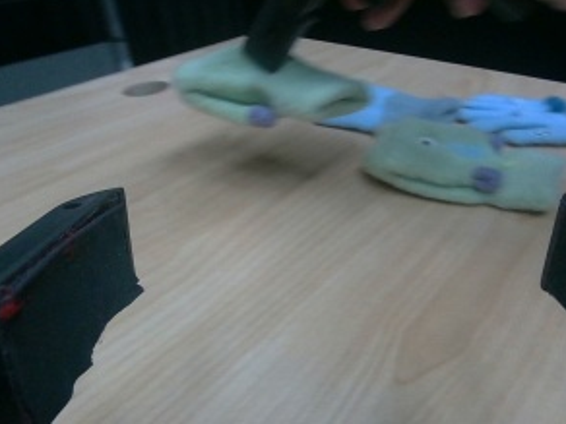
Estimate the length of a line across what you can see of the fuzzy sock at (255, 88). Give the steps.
Physical size ≈ 11.0 cm
Opposite edges: (175, 72), (357, 109)
Apparent size = sqrt((357 - 175)^2 + (109 - 72)^2) = 186 px
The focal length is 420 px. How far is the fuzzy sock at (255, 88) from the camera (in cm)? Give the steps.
Distance from the camera = focal length * physical size / apparent size = 420 * 11.0 / 186 = 24.8 cm
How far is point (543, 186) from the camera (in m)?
0.238
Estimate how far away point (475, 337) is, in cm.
17.1
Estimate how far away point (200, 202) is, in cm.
26.5
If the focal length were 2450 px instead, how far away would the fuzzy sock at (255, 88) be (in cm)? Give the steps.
Distance from the camera = focal length * physical size / apparent size = 2450 * 11.0 / 186 = 144.9 cm
